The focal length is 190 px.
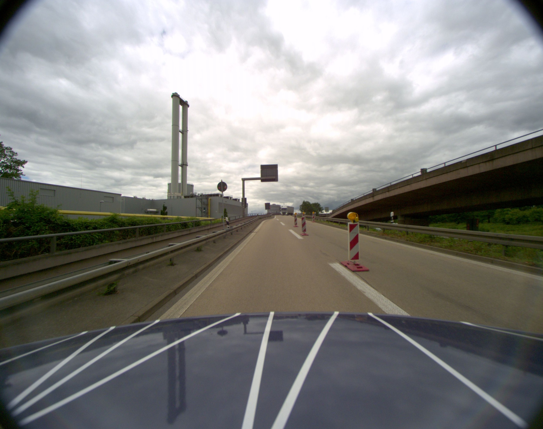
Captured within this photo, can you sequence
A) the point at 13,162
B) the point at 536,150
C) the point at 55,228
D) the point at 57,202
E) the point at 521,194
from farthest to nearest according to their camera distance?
the point at 13,162
the point at 57,202
the point at 521,194
the point at 536,150
the point at 55,228

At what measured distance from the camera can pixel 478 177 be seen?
44.2ft

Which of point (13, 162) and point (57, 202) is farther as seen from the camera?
point (13, 162)

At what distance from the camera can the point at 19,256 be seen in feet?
18.2

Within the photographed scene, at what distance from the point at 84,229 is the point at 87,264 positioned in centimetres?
487

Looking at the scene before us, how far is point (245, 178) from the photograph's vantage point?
29828mm

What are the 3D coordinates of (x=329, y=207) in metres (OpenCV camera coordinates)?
(17.99, -2.89, 60.14)

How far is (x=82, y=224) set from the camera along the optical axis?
7.33 m

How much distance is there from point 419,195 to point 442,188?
2955 mm

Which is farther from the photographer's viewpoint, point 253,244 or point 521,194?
point 521,194

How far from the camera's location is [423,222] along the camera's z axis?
24753 mm

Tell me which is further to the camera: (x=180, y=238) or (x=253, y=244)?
(x=253, y=244)

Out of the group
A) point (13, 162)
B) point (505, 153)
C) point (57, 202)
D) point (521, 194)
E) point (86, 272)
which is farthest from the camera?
point (13, 162)

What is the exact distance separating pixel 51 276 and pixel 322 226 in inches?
796

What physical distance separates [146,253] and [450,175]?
19670mm

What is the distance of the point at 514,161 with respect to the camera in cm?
1100

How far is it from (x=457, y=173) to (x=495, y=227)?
54546 mm

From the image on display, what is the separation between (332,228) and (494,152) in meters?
11.5

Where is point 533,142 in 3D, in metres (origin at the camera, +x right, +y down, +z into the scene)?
(14.02, -3.95, 10.25)

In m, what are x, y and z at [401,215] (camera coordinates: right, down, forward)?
(16.83, -0.10, 24.80)

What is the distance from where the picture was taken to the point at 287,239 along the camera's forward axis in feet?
39.7

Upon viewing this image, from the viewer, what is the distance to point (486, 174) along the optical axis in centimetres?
1283

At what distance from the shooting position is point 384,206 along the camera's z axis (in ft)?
89.4
